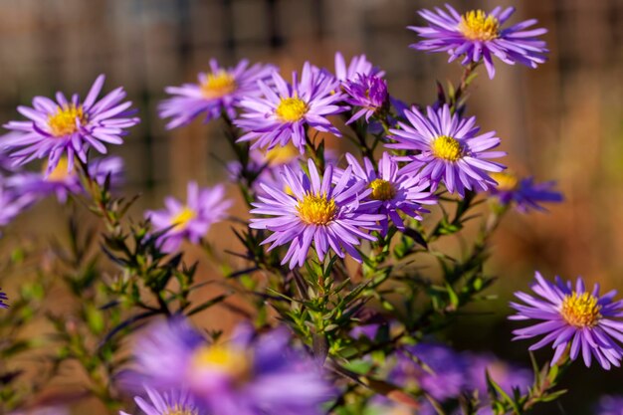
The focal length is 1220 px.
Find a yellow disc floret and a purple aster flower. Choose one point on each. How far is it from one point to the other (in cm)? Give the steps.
Yellow disc floret: at (223, 360), depth ≈ 21.7 cm
Purple aster flower: at (481, 37), depth ≈ 32.2 cm
Difference across the image ≈ 9.4 cm
Depth difference = 32.2 - 21.7 = 10.5 cm
Straight-line distance = √(difference across the image² + depth difference²) = √(9.4² + 10.5²) = 14.1 cm
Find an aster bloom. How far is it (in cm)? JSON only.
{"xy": [316, 214], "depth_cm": 28.5}
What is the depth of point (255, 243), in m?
0.314
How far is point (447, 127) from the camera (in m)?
0.309
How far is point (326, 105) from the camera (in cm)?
30.6
